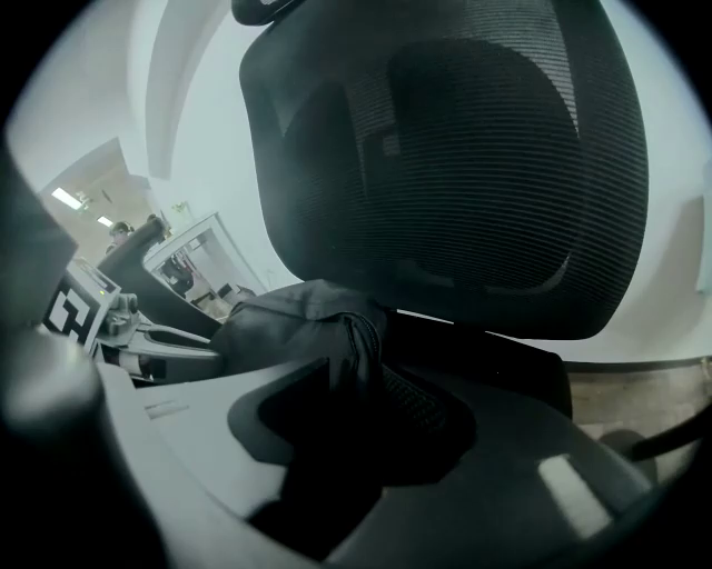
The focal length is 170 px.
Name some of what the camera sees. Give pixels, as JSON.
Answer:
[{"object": "mesh backrest", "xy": [445, 167]}]

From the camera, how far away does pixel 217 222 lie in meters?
0.747

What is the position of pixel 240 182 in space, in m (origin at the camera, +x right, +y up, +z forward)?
(-0.398, 0.337, 0.462)

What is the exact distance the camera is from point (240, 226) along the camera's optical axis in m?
0.641

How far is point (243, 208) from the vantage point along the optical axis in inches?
21.56

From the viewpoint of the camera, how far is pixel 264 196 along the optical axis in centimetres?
22.2

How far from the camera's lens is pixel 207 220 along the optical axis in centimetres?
70.0

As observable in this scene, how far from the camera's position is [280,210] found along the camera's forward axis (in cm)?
21.9

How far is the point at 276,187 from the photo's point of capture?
8.00 inches

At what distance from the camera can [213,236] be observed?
2.510 feet
